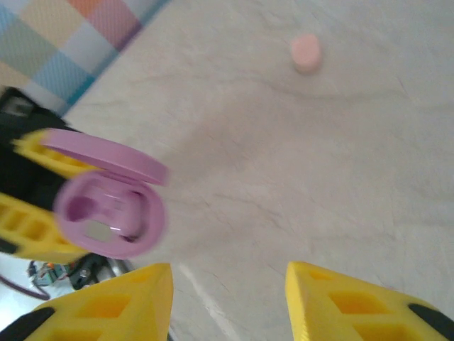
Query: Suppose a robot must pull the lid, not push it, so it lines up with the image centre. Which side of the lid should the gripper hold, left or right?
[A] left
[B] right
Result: B
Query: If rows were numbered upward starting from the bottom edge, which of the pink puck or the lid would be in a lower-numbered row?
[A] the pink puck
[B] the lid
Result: B
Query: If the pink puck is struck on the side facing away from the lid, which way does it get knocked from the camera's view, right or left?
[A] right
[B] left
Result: B
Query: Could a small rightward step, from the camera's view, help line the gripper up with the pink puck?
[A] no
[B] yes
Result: B
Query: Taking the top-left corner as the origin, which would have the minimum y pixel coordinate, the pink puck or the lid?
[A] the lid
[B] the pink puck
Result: B
